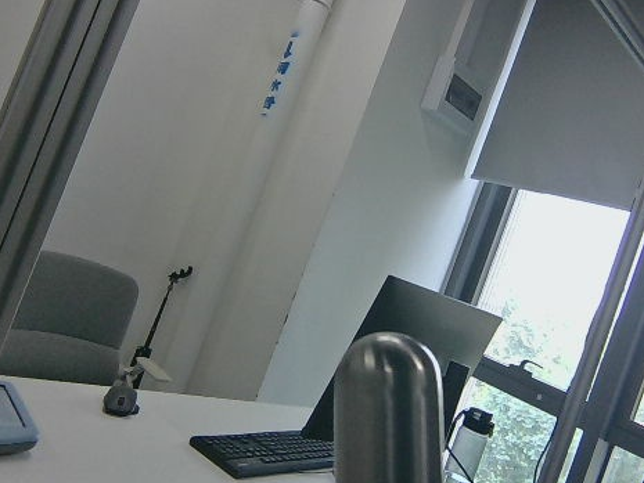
**Please verify whether the lens is less than 200 cm from the surface at (207, 33). Return a boolean.**
false

**quick q: the surface at (236, 229) under 600 cm from the cam? Return a boolean.**
true

**How far into the scene is the surface at (420, 206), counting from the camera? (in cm)**
284 cm

**Depth estimate for the surface at (230, 270), please. (in cm)**
269 cm

**Tell me the distance from the camera to the surface at (457, 7). (in cm)**
268 cm

**Does the gap between the lens and the surface at (351, 87) exceed 440 cm? Return a boolean.**
false

**Quick one: depth of the surface at (255, 151)? (in cm)**
265 cm

